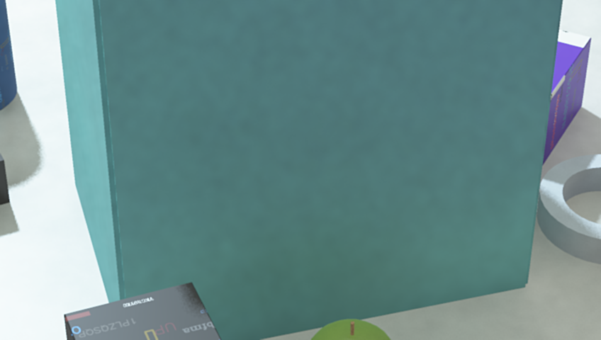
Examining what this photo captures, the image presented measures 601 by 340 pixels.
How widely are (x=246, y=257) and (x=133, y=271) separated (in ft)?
0.256

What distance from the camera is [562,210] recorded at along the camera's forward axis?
3.745 ft

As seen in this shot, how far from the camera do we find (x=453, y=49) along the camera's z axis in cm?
95.8

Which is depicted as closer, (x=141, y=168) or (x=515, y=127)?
(x=141, y=168)

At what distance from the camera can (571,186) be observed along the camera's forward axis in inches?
46.68

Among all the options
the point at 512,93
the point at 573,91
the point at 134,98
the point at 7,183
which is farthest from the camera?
the point at 573,91

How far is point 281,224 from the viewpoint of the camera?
1.003 meters

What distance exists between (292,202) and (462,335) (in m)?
0.170

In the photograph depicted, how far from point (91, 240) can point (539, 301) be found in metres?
0.344

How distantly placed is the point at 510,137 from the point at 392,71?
0.112 m

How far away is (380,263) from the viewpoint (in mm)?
1050

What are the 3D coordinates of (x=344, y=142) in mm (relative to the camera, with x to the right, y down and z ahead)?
(29, -18, 977)

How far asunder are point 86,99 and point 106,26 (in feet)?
0.442

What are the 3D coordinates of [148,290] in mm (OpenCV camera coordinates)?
(-102, 81, 1003)

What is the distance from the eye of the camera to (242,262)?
1.012m

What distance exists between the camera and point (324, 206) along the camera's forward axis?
1004 mm

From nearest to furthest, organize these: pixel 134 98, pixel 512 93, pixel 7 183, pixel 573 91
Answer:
pixel 134 98, pixel 512 93, pixel 7 183, pixel 573 91

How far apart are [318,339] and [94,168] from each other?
0.195m

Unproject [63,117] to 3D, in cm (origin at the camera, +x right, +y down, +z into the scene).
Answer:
(-20.4, -4.5, 128.2)

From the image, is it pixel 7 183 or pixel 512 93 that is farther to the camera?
pixel 7 183

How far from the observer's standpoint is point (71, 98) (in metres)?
1.110

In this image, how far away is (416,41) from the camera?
946 millimetres
